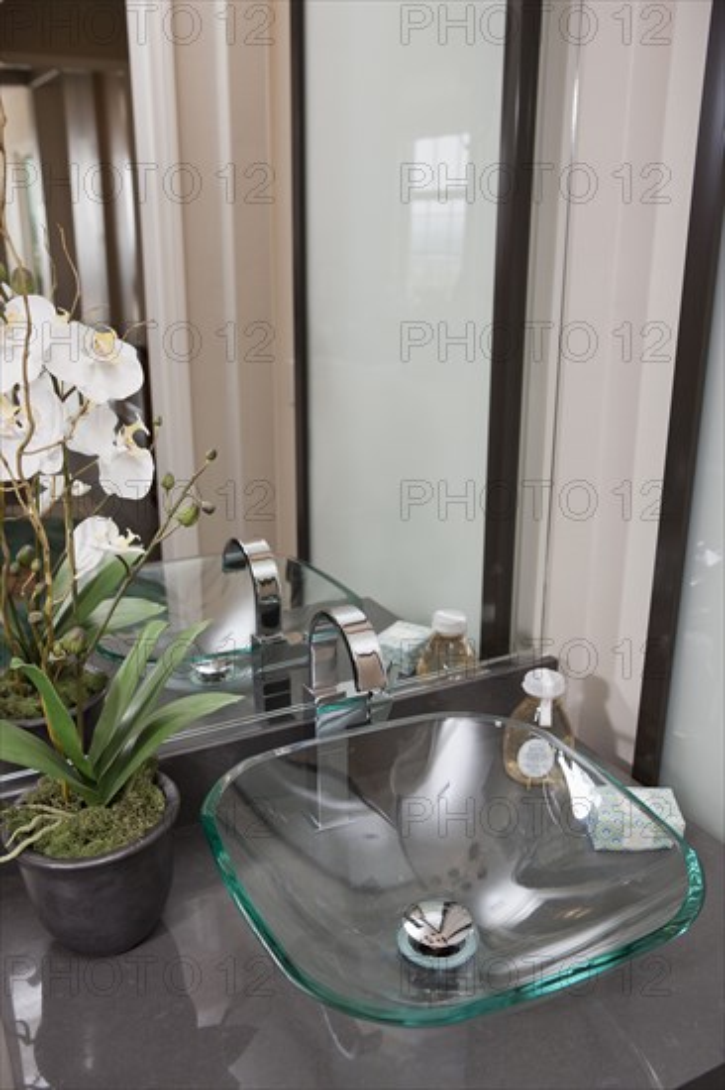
the small toiletry bottle at (539, 714) width estimate	0.06 metres
true length of the small toiletry bottle at (539, 714)	0.11 metres
physical length of the glass vessel sink at (440, 869)	0.44 metres
